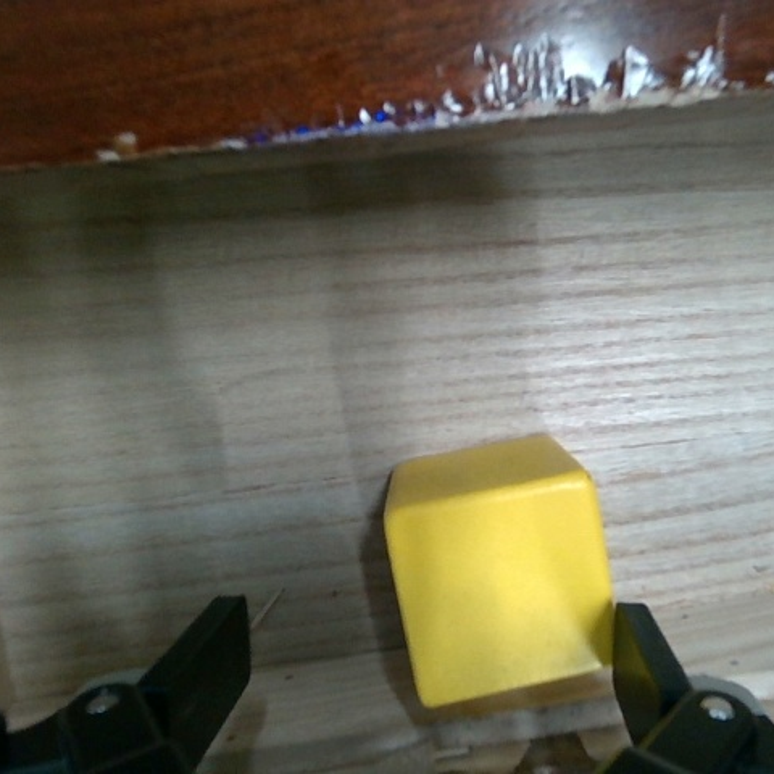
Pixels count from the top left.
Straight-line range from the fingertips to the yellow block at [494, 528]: 4 centimetres.
